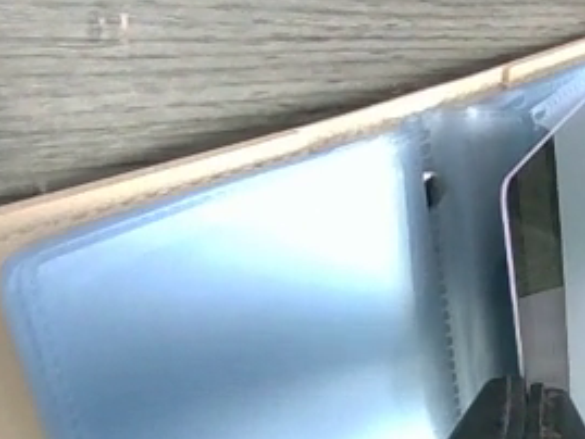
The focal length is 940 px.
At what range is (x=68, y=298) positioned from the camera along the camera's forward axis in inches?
4.79

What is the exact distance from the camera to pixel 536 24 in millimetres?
171

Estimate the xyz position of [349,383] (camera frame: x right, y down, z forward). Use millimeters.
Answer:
(9, 26, 152)

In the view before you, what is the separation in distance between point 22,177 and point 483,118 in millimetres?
75

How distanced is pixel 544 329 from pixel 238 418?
66mm

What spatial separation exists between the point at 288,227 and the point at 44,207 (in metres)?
0.03

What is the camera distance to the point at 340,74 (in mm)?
148

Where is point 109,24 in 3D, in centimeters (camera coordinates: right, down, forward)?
(-2.1, -2.4, 12.7)

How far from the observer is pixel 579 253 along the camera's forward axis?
0.18 meters

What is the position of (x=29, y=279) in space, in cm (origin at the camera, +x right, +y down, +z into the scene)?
(-2.9, 0.7, 11.9)

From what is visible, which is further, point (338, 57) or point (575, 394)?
point (575, 394)

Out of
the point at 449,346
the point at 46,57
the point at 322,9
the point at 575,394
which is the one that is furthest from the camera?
the point at 575,394

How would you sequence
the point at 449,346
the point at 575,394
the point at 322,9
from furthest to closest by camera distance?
the point at 575,394, the point at 449,346, the point at 322,9

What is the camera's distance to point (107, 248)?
0.412ft

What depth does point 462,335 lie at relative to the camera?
0.546ft

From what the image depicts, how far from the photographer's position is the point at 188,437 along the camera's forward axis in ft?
0.45

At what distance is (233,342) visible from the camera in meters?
0.14

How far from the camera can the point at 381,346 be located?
0.15 metres

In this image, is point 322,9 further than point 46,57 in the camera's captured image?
Yes

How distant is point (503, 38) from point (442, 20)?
0.050 ft

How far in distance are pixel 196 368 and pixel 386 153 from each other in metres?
0.04
